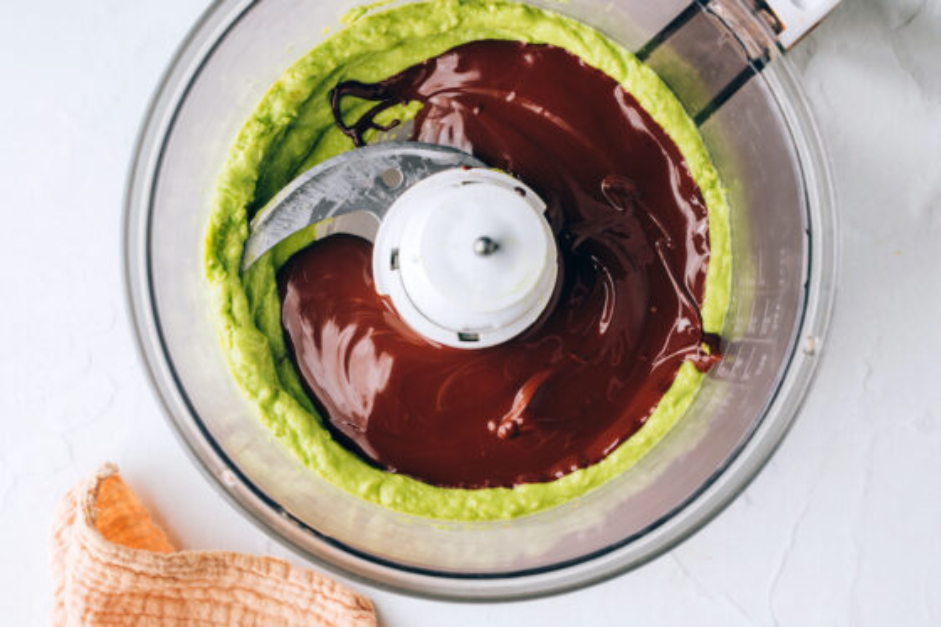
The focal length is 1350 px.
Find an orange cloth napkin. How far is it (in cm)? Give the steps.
Pixel: (170, 579)
Opposite edges: (52, 545), (375, 622)
Size in the image = √((375 − 52)² + (622 − 545)²) = 332 px
True size ≈ 9.9 cm
Distance = focal length × true size ÷ size in the image = 1350 × 9.9 ÷ 332 = 40.3 cm
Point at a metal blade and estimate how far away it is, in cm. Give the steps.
Pixel: (348, 192)
Opposite edges: (246, 242), (459, 150)
Size in the image = √((459 − 246)² + (242 − 150)²) = 232 px
True size ≈ 6.5 cm
Distance = focal length × true size ÷ size in the image = 1350 × 6.5 ÷ 232 = 37.8 cm
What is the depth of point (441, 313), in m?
0.363
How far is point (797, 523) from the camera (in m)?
0.417
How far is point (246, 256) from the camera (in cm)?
38.1
